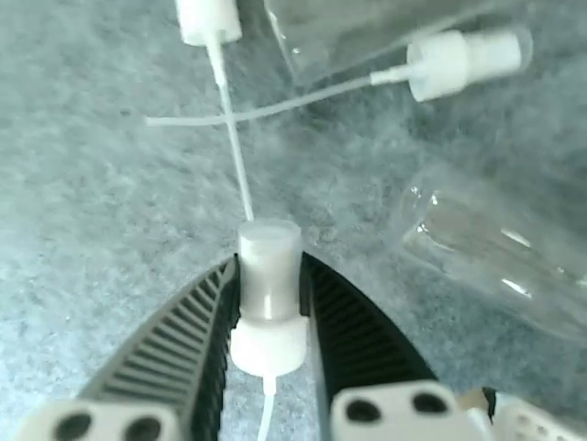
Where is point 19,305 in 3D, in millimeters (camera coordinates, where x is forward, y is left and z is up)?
(219, 139, -46)

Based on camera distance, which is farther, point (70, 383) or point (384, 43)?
point (70, 383)

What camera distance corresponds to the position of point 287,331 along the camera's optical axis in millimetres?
132

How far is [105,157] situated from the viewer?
189mm

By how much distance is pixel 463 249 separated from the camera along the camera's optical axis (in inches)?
7.46

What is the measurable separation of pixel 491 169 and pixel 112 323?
0.196 meters

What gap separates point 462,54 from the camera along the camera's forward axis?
0.499ft

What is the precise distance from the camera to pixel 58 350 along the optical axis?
228 mm

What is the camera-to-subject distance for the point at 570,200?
0.588 feet

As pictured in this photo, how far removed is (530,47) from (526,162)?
0.045 meters

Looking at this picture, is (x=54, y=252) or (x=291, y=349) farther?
(x=54, y=252)

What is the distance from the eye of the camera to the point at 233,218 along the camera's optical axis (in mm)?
194

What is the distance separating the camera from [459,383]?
217 mm

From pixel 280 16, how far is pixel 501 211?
123 mm

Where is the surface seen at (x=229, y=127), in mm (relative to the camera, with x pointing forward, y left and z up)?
(181, 25, 39)

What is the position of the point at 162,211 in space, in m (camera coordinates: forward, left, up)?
(0.195, 0.058, 0.003)

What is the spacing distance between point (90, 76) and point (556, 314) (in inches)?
9.37

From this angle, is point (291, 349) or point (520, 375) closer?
point (291, 349)

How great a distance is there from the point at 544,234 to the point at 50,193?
22.5 cm

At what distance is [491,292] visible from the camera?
19.8cm
